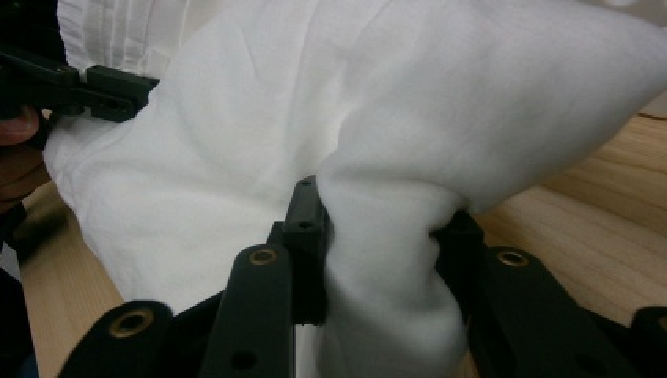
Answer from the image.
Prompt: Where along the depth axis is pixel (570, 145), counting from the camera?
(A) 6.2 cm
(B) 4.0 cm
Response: A

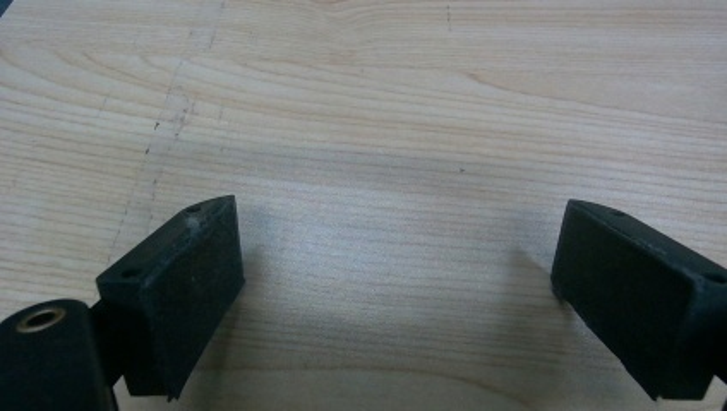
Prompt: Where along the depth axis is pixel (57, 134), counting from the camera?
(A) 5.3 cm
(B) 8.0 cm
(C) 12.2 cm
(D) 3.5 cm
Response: C

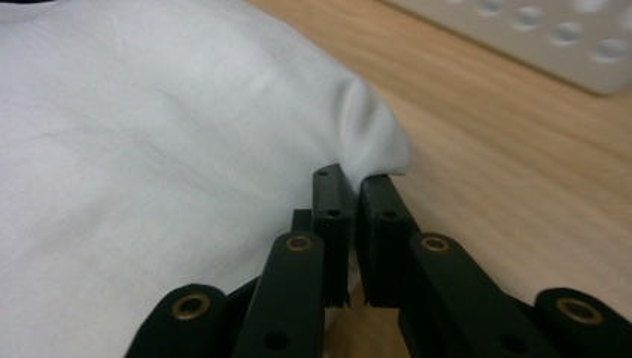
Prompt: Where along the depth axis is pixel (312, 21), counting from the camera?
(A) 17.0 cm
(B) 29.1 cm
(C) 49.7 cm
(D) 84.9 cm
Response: A

